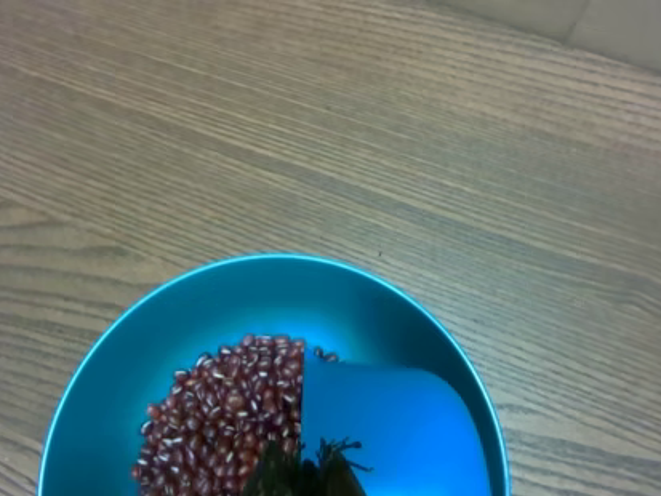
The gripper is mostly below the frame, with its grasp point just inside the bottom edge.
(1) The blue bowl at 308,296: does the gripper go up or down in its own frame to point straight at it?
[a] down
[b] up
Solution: [a]
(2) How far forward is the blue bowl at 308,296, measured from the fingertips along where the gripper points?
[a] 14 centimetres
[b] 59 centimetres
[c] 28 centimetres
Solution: [a]
